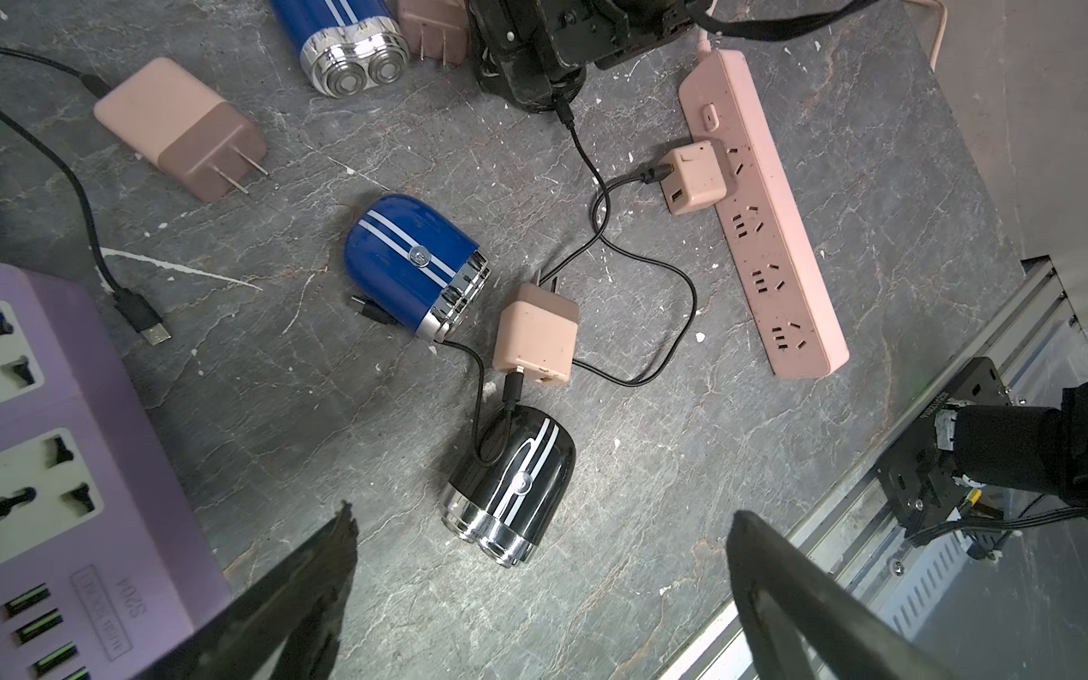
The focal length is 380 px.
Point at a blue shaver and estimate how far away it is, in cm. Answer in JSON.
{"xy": [412, 266], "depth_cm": 18.8}
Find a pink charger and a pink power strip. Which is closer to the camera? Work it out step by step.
Pink charger: at (536, 342), depth ≈ 20.1 cm
Pink power strip: at (765, 235), depth ≈ 27.1 cm
Depths: 20.1 < 27.1
Answer: pink charger
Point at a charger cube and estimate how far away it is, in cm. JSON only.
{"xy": [697, 176], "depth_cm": 26.6}
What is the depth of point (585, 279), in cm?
25.5
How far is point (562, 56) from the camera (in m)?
0.168
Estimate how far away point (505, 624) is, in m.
0.209
